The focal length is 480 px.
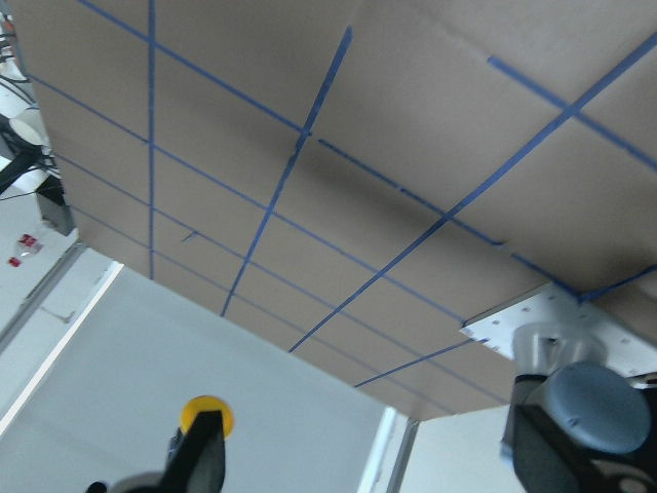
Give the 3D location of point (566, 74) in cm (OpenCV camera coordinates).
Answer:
(23.1, -16.9, 46.7)

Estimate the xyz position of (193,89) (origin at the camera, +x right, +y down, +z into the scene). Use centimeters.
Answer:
(-20.0, -22.8, 69.5)

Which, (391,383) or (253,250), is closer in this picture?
(253,250)

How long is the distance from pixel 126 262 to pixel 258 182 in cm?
78.6

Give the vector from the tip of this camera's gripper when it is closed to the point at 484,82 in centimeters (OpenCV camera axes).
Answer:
(15.2, -23.2, 34.8)

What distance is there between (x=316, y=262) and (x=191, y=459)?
0.853 m

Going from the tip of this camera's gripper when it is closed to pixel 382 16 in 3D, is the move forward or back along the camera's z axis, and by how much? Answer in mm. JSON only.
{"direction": "forward", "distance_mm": 334}

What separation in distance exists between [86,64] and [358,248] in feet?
1.750

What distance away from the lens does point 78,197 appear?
1.169 m

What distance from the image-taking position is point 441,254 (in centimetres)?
78.4

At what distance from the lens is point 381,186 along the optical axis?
707mm

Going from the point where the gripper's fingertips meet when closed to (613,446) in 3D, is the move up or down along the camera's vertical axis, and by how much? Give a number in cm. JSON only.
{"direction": "down", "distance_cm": 17.2}

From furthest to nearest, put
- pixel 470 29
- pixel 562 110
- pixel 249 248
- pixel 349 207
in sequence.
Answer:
pixel 249 248, pixel 349 207, pixel 562 110, pixel 470 29

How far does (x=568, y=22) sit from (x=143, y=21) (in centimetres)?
51.0

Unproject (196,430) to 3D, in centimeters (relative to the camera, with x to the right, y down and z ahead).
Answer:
(-3.7, 5.1, 13.2)

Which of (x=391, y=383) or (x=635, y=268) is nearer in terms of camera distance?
(x=635, y=268)

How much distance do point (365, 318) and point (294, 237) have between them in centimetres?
29.3

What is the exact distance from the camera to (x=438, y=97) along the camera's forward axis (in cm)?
54.4

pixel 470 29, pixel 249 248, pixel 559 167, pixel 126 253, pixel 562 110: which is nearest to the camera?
pixel 470 29

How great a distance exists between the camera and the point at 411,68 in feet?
1.735

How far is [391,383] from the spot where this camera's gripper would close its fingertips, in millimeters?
1267

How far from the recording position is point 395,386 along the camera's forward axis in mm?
1384

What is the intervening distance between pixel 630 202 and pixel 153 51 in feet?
2.123

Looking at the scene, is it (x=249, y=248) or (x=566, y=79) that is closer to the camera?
(x=566, y=79)

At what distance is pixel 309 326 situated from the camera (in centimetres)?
126.3

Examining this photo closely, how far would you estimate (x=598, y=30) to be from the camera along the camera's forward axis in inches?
16.69

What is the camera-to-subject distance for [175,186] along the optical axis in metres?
0.945
